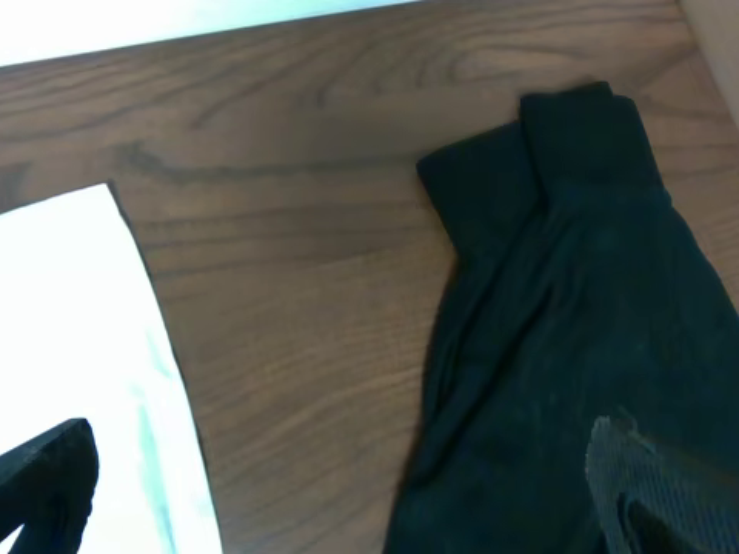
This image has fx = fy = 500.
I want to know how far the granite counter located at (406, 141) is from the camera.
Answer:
Not in frame
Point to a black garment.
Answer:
(573, 308)
